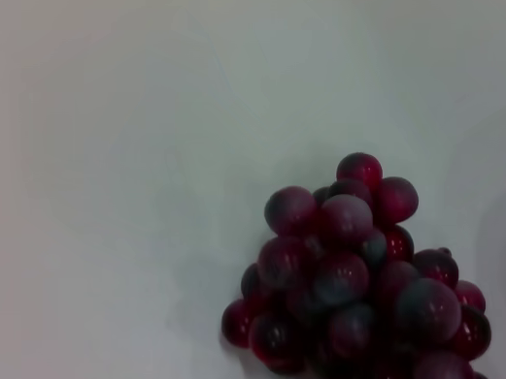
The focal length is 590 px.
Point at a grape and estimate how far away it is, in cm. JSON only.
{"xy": [290, 207], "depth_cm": 20.3}
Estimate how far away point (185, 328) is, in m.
0.231
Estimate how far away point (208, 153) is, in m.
0.267
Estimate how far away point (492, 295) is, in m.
0.251
